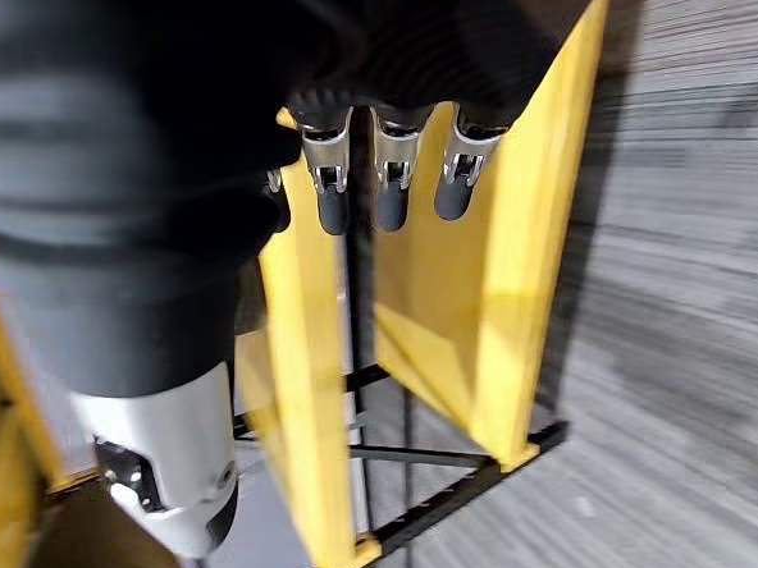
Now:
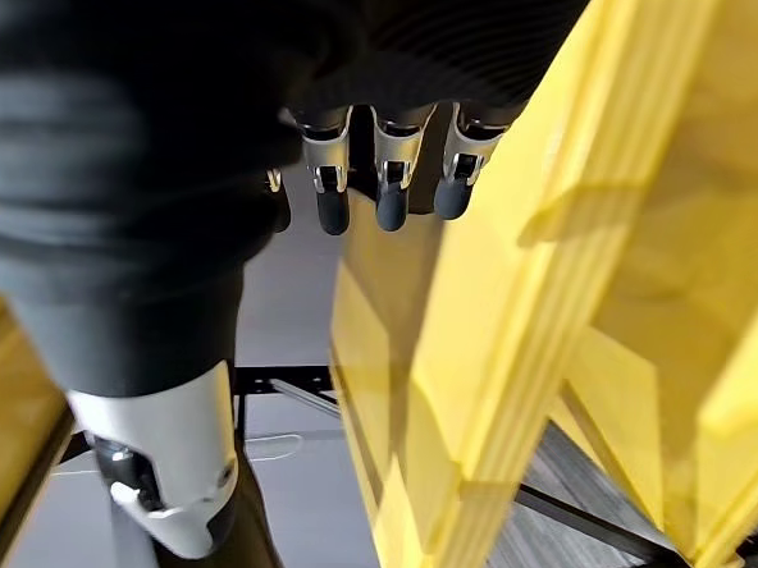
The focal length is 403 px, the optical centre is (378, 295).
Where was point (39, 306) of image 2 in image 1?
on the gripper
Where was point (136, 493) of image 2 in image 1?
on the gripper
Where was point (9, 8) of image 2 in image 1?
on the gripper
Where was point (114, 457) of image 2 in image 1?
on the gripper
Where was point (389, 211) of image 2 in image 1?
on the gripper
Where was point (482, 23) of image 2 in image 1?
on the gripper
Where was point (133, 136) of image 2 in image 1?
on the gripper
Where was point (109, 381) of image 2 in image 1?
on the gripper
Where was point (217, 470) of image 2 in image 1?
on the gripper
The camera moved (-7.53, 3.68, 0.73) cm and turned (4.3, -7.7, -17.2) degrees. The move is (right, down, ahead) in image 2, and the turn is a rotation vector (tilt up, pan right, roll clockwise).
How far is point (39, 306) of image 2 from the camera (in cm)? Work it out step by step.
In image 1: it moves with the camera, so can't triangulate
Depth ≈ 5.7 cm
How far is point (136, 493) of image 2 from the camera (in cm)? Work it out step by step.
In image 1: it moves with the camera, so can't triangulate
Depth ≈ 8.2 cm
